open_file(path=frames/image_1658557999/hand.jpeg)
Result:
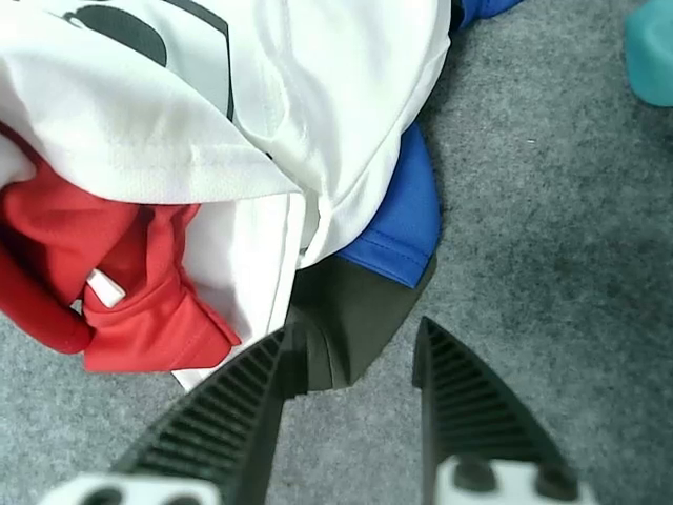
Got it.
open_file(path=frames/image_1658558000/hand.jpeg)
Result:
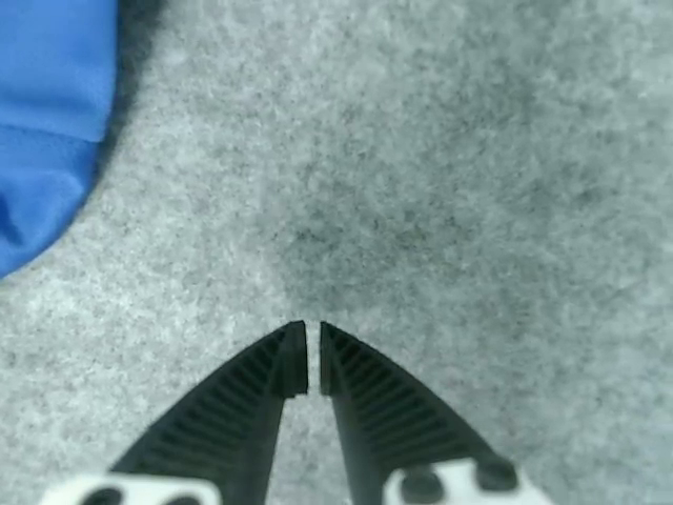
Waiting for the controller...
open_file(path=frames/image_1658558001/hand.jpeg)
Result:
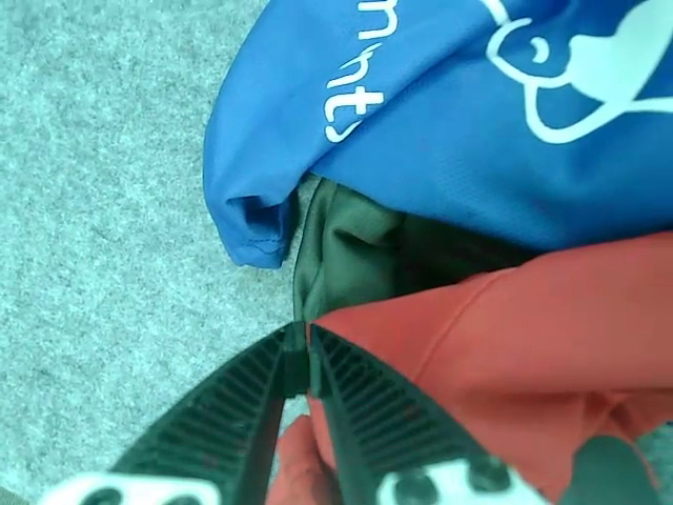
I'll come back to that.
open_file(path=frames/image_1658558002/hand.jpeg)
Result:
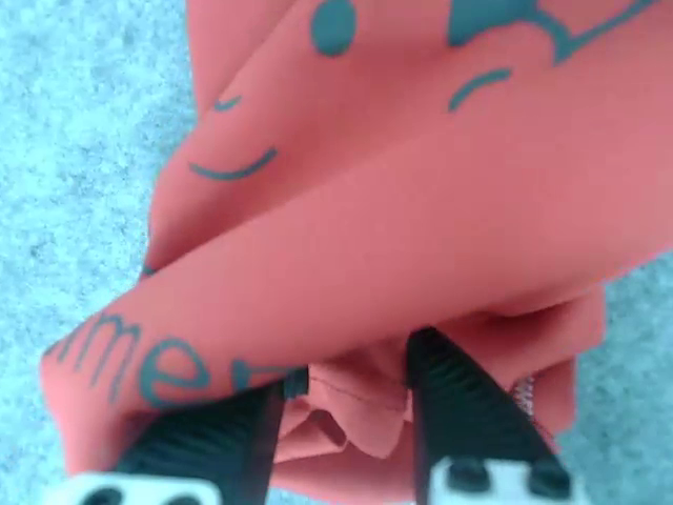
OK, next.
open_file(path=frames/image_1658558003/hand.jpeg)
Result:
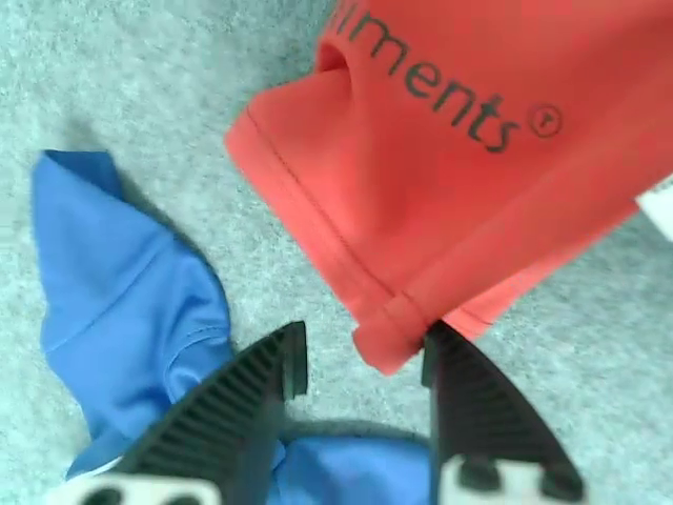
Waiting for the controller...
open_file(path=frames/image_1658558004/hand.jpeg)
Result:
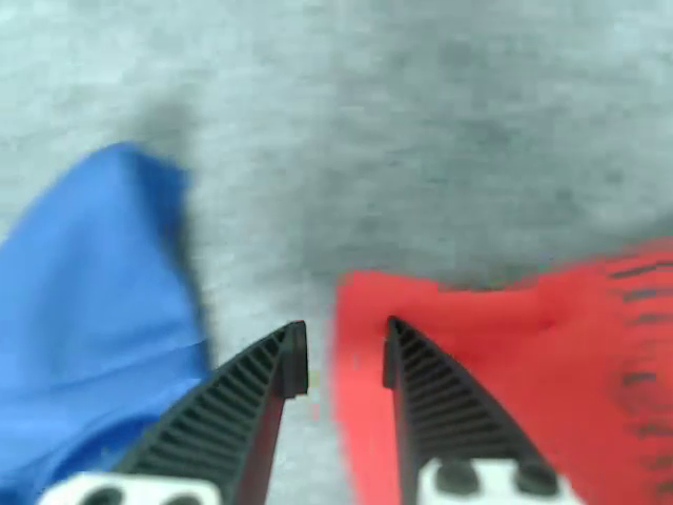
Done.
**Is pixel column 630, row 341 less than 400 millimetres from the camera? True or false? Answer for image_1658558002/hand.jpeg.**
True.

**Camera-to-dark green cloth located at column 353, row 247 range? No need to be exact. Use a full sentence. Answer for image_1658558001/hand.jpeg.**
The distance between the lens and the dark green cloth located at column 353, row 247 is 160 millimetres.

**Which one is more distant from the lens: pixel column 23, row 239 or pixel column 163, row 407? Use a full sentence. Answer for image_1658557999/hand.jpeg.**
Of pixel column 23, row 239 and pixel column 163, row 407, the one farther from the camera is pixel column 163, row 407.

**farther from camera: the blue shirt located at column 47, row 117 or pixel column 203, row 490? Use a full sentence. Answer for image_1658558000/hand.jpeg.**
Between the blue shirt located at column 47, row 117 and pixel column 203, row 490, the greater distance from the camera belongs to the blue shirt located at column 47, row 117.

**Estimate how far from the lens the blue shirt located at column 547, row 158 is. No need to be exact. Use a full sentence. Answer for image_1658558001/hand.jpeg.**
In camera coordinates, the blue shirt located at column 547, row 158 has a depth of 125 millimetres.

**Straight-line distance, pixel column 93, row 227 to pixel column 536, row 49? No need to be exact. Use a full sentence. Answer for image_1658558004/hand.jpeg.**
The estimated distance from pixel column 536, row 49 to pixel column 93, row 227 is 128 millimetres.

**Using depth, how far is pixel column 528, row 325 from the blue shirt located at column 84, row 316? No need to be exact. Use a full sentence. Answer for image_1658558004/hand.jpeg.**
The estimated distance from the blue shirt located at column 84, row 316 to pixel column 528, row 325 is 120 millimetres.

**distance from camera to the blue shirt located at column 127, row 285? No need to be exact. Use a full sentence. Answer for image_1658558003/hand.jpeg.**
The estimated depth of the blue shirt located at column 127, row 285 from the camera is 212 millimetres.

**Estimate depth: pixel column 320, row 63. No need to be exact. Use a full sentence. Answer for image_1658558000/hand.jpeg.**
The z-distance from the camera to pixel column 320, row 63 is 121 millimetres.

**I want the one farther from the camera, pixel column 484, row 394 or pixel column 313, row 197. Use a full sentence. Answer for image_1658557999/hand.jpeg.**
Between pixel column 484, row 394 and pixel column 313, row 197, the one lying at greater depth is pixel column 313, row 197.

